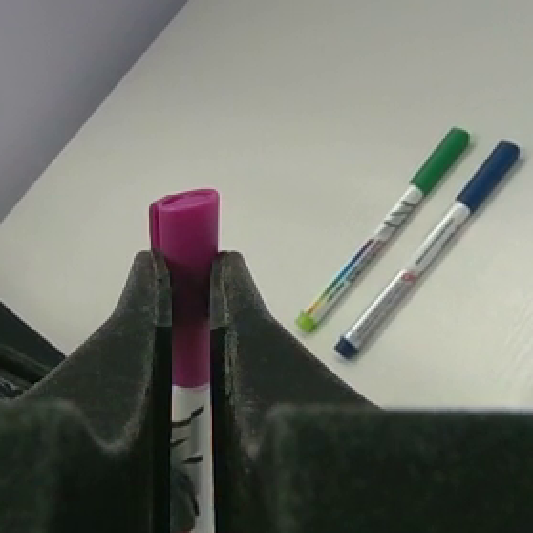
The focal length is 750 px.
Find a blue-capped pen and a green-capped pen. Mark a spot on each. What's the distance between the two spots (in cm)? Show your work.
Blue-capped pen: pixel (499, 161), depth ≈ 38.9 cm
Green-capped pen: pixel (451, 146), depth ≈ 41.7 cm
Offset across the image ≈ 1.8 cm
Depth offset = 41.7 - 38.9 = 2.8 cm
Straight-line distance = √(offset across the image² + depth offset²) = √(1.8² + 2.8²) = 3.3 cm
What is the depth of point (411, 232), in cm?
40.7
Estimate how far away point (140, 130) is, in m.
0.681
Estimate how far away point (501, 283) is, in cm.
35.2
